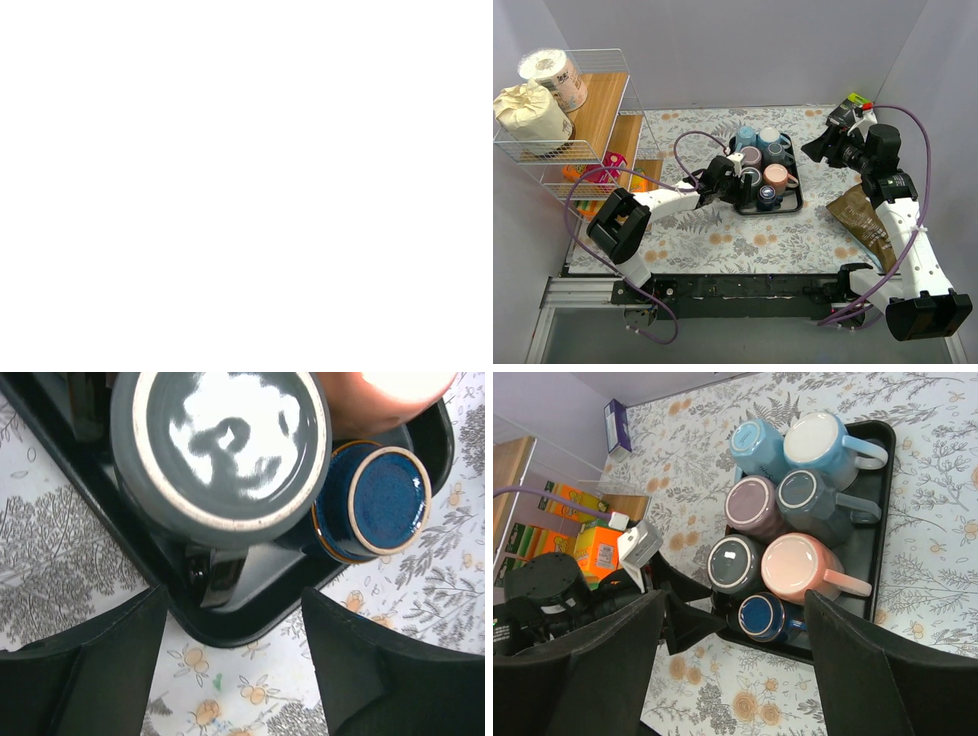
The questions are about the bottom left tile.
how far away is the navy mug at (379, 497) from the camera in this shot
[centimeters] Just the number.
13.7

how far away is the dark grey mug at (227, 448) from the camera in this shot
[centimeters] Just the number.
10.1

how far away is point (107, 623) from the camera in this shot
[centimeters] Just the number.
9.4

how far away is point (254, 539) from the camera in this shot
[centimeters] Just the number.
11.1

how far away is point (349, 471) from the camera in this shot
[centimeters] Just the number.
13.2

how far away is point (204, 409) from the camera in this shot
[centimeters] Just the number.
9.7

